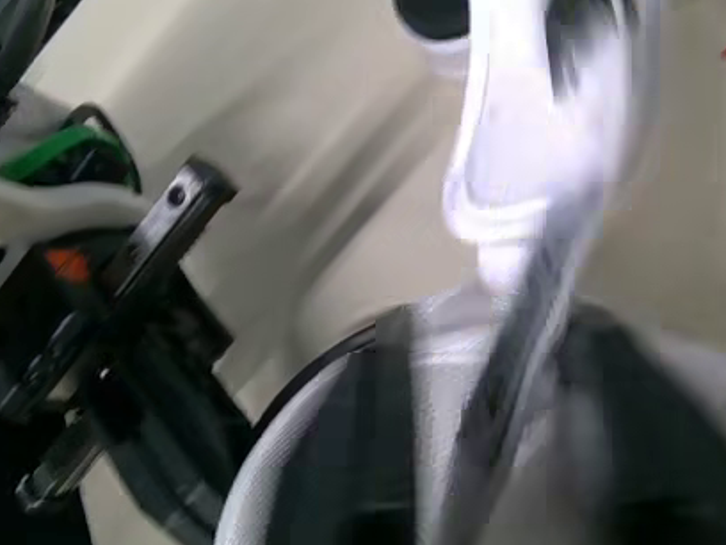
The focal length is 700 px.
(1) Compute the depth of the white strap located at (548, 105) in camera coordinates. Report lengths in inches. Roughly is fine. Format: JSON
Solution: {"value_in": 4}
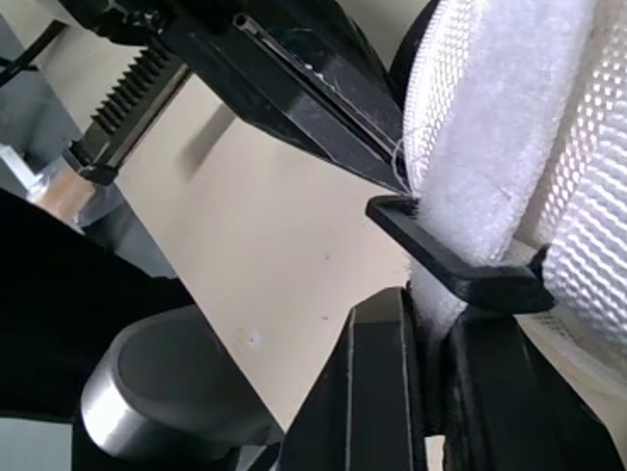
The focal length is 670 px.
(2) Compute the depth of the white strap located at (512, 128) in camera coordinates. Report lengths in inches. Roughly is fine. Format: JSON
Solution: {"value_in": 3}
